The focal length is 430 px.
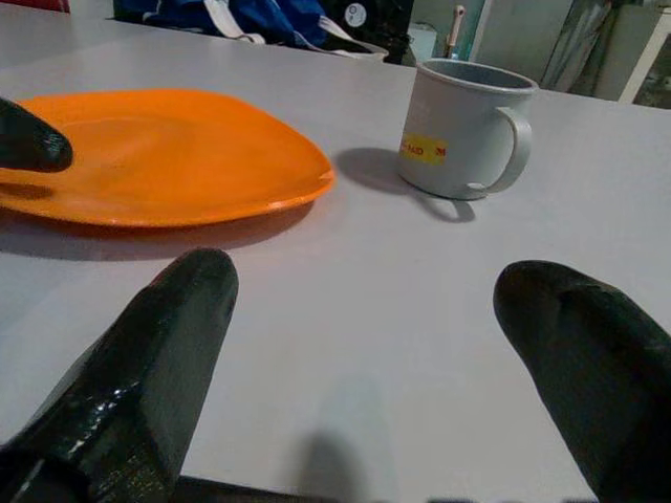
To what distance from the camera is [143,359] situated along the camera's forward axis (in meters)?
0.060

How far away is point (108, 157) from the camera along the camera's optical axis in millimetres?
262

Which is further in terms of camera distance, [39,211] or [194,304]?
[39,211]

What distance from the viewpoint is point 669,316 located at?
20.2 centimetres

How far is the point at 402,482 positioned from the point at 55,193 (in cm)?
20.8

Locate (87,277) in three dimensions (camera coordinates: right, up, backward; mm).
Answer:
(-103, -12, -174)

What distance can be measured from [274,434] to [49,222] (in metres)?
0.154

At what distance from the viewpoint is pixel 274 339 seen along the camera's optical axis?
0.523 feet

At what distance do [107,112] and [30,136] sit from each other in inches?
5.76

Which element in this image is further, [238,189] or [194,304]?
[238,189]

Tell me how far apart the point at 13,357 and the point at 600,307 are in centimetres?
16.5

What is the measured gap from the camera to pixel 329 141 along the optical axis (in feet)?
1.141

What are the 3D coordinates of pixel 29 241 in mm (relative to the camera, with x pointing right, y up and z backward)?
(-137, 3, -187)

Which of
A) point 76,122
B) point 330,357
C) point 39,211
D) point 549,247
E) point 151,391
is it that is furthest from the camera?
point 76,122

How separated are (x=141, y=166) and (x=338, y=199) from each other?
0.406ft

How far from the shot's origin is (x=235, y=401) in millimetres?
134

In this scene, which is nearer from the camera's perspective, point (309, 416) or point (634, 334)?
point (634, 334)

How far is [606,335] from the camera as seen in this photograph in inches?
2.68

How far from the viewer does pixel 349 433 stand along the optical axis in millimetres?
131

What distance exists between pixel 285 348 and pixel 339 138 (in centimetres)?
23.8

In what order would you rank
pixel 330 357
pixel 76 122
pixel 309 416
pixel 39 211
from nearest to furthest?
pixel 309 416, pixel 330 357, pixel 39 211, pixel 76 122

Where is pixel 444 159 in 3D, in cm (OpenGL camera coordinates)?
(7.0, 5.7, -27.4)

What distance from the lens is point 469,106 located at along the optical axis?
0.825 feet
